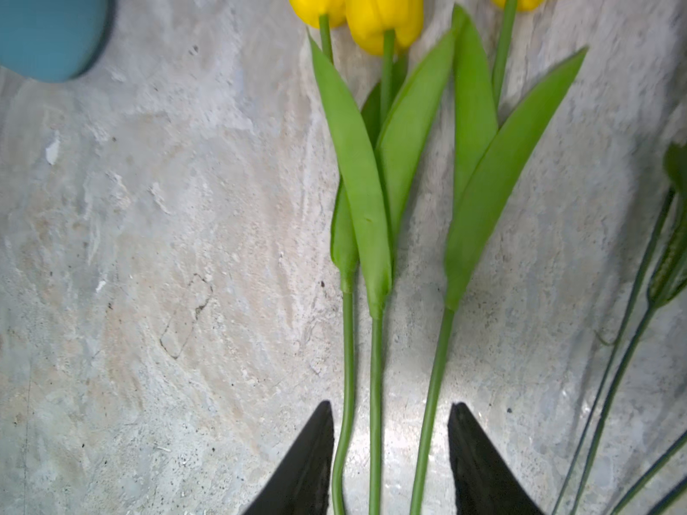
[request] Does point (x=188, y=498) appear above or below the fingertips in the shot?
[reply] Below
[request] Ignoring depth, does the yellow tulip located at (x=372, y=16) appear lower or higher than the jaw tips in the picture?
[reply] Higher
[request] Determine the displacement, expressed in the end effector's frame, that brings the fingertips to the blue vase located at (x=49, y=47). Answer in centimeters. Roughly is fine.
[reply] 23 centimeters to the left, 12 centimeters up, 17 centimeters forward
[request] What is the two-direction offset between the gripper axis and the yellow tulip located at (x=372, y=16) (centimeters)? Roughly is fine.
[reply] 1 centimeter to the left; 12 centimeters up
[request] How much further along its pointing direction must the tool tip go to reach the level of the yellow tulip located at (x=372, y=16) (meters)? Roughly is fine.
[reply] Approximately 0.10 meters
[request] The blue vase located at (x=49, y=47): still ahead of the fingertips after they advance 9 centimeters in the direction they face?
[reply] Yes
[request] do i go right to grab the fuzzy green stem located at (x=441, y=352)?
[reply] Yes
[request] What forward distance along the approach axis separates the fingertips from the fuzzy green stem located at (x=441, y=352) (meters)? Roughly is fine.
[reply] Approximately 0.04 meters
